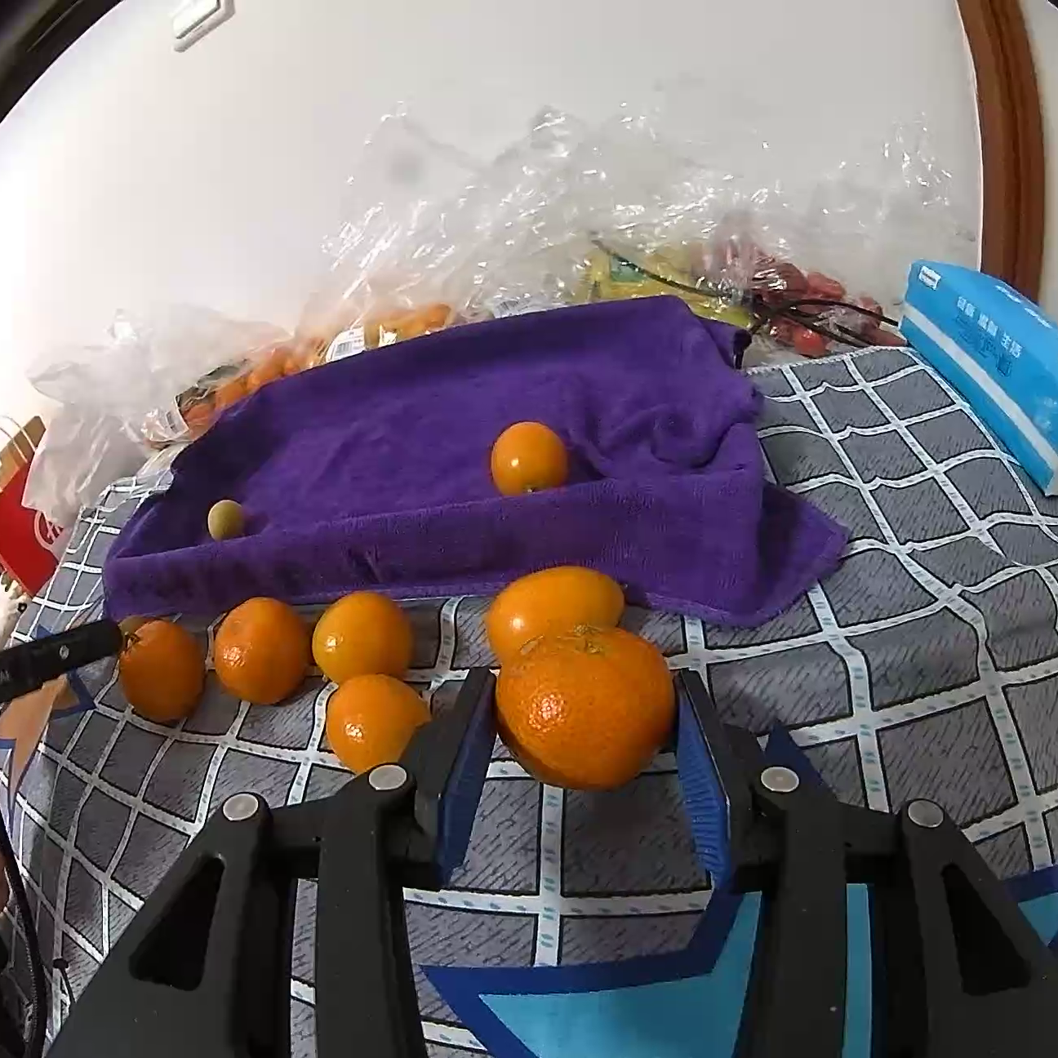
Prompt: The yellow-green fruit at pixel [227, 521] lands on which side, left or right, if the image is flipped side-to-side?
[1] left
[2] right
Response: 2

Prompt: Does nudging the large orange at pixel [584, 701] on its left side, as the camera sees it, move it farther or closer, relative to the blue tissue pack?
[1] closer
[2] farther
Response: 1

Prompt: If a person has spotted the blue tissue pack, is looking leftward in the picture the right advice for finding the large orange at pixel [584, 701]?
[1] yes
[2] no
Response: 1

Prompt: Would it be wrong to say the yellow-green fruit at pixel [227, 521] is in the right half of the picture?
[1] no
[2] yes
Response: 2

